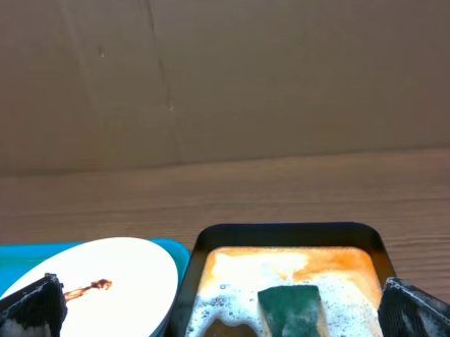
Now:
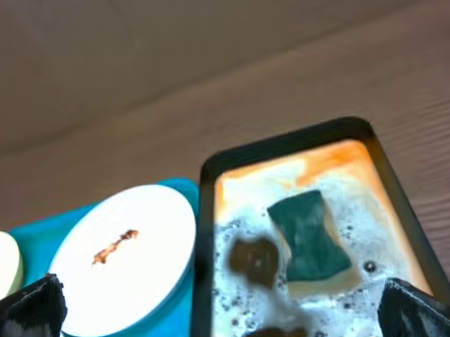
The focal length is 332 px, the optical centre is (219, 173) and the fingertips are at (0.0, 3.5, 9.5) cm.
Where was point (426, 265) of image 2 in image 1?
out of view
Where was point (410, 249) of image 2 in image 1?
out of view
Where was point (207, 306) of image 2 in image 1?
out of view
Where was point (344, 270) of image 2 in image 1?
out of view
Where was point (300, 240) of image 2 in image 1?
[289, 333]
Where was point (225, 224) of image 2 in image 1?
[208, 299]
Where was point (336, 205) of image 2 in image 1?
[332, 309]
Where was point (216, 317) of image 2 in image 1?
out of view
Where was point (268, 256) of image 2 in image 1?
out of view
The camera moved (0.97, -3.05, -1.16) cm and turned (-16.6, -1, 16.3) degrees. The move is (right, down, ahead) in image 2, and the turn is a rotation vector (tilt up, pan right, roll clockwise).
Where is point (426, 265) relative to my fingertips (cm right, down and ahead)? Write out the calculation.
Same point in image 1: out of view, so can't triangulate
Depth ~ 24.6 cm
Right of the camera ~ 15.5 cm
Down from the camera ~ 6.9 cm
From the fingertips = (right, down, depth) - fingertips = (15.5, 6.9, 24.6) - (0.0, 3.5, 9.5) = (15.5, 3.4, 15.1) cm
Would closing now pinch that exact spot? no
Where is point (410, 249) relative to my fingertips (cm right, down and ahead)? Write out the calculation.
Same point in image 1: out of view, so can't triangulate
Depth ~ 26.5 cm
Right of the camera ~ 15.4 cm
Down from the camera ~ 6.2 cm
From the fingertips = (right, down, depth) - fingertips = (15.4, 6.2, 26.5) - (0.0, 3.5, 9.5) = (15.4, 2.7, 17.0) cm
Would closing now pinch that exact spot? no
